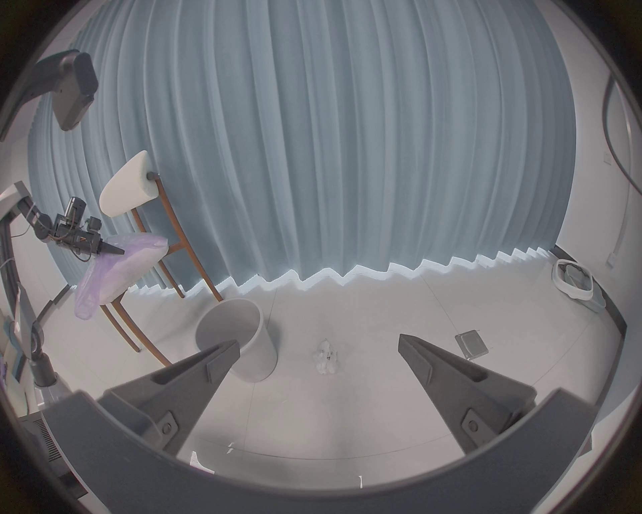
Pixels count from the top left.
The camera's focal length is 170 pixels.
The picture puts point (275, 370) at a depth of 53.9 cm.
Point (286, 258) has a depth from the camera of 94.2 cm.
The distance from point (286, 162) to point (286, 258) is 50.9 cm.
Point (420, 174) has a depth from the camera of 63.7 cm.
Of point (286, 162) and point (268, 292), the one sitting further away is point (268, 292).
Of the two, point (261, 357) and point (447, 233), the farther is point (447, 233).
Between point (275, 370) and point (447, 233), the distance is 102.3 cm.
